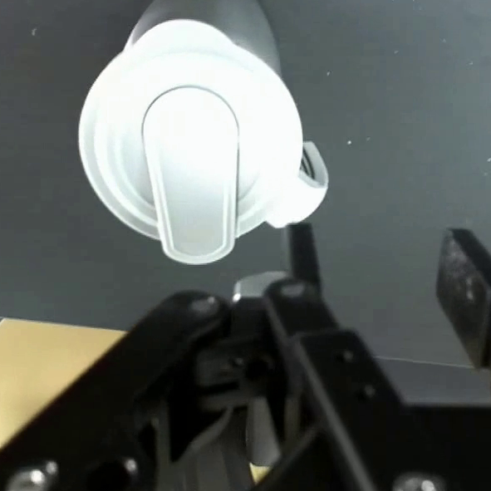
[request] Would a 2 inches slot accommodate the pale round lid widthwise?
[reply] no
